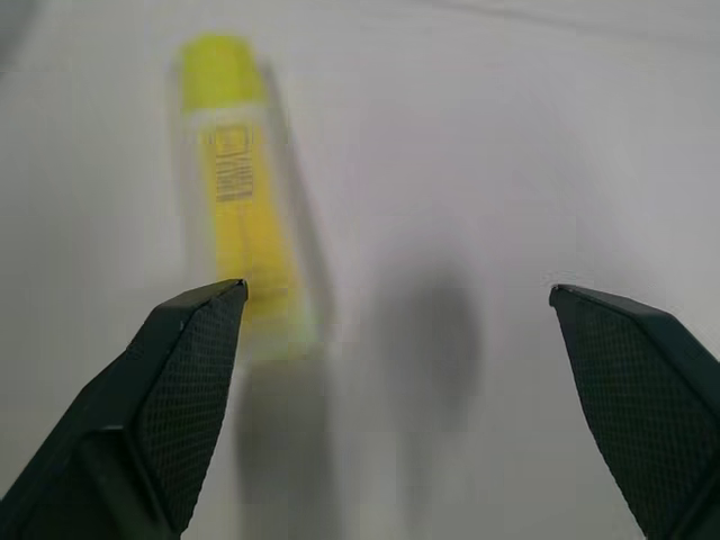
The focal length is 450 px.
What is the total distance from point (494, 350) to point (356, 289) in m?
0.048

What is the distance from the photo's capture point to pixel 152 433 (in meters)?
0.060

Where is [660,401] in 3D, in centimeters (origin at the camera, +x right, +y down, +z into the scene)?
(4.6, 2.0, 6.6)

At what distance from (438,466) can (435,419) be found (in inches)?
0.50

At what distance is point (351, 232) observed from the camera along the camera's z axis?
15.5cm

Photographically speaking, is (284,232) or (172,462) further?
(284,232)

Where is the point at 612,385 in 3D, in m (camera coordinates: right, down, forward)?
(0.046, 0.020, 0.078)

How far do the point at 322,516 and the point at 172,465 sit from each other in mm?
63

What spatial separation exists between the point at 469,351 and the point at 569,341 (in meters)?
0.048

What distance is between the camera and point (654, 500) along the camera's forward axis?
0.067 metres

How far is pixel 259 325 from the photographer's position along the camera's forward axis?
0.128 meters

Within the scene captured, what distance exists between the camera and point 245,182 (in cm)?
14.1

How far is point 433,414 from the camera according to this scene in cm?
13.0

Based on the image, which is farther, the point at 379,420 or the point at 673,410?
the point at 379,420

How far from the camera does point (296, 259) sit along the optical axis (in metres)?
0.145

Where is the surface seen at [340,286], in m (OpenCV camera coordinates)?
(-0.004, 0.005, 0.144)

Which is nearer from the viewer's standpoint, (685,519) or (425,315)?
(685,519)

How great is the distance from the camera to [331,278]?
0.474 feet

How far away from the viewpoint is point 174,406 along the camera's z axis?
66 mm

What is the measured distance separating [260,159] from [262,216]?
0.022 meters

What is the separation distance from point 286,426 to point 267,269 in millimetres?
45
